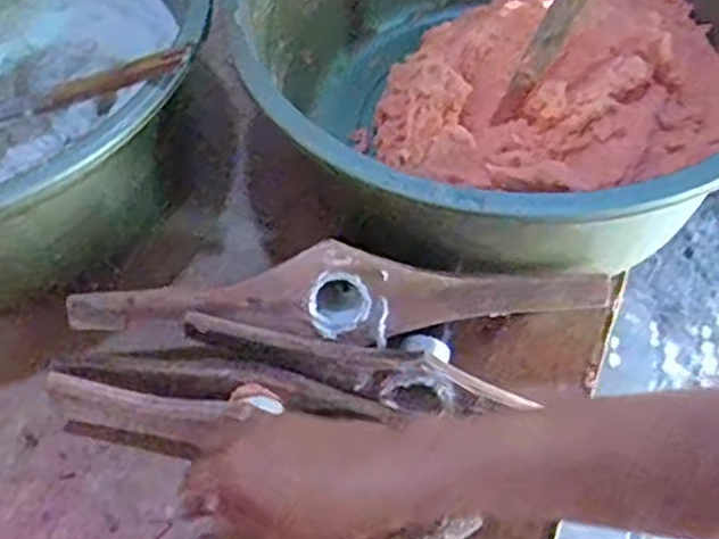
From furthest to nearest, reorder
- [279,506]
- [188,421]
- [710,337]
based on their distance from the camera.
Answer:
1. [710,337]
2. [188,421]
3. [279,506]

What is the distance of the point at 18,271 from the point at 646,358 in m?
1.291

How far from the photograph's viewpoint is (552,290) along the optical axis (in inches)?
21.52

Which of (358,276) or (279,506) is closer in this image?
(279,506)

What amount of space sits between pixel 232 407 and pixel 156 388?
6.7 cm

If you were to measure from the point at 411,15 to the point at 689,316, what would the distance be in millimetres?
1134

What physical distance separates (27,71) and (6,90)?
0.025m

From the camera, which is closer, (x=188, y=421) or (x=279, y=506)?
(x=279, y=506)

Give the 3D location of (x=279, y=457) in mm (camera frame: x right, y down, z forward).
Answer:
(-42, 99, 437)

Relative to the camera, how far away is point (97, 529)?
535 mm

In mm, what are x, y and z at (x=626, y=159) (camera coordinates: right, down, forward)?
(191, -79, 573)

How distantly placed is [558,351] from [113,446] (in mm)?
316

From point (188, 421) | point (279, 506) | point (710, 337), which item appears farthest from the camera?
point (710, 337)

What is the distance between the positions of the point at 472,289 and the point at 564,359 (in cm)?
9.4

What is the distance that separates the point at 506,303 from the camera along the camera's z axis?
0.551m

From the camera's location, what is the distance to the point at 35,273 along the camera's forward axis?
606 mm

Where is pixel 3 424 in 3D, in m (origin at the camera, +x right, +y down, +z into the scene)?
(-0.246, 0.107, 0.576)

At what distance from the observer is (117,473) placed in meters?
0.555

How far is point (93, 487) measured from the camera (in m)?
0.551

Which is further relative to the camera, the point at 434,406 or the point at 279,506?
the point at 434,406

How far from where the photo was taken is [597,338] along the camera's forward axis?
58.1 cm

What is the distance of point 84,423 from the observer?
0.574 m

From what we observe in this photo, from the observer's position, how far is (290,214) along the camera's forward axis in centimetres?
66.9
